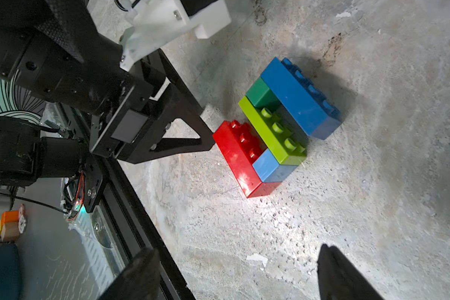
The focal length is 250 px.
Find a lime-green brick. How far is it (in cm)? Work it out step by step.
Location: (287, 150)
Edges: (245, 96), (298, 164)
Span in the image = sqrt((298 - 245)^2 + (164 - 96)^2) = 86 px
True span ≈ 6.4 cm
Depth = focal length * true span / span in the image = 250 * 6.4 / 86 = 18.6 cm
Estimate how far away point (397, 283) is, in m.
0.155
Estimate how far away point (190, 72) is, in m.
0.294
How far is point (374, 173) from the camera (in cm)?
16.9
